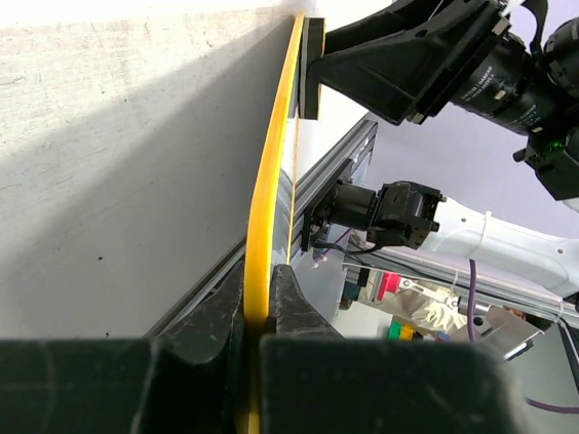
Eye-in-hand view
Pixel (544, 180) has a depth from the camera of fourteen inches.
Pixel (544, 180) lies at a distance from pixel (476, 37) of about six inches.
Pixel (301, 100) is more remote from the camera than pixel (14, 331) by six inches.
